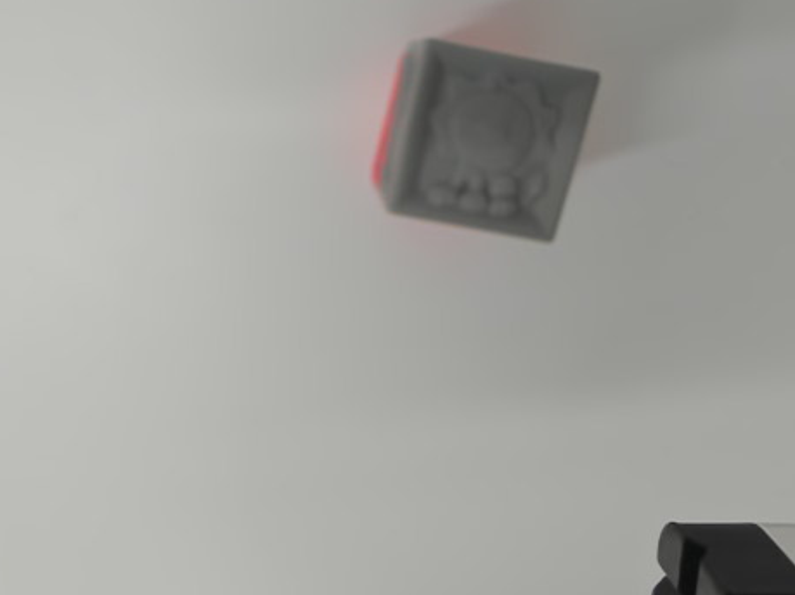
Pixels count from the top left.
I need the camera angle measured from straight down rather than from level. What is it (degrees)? 16
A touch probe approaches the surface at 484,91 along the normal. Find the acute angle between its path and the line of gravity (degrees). 1
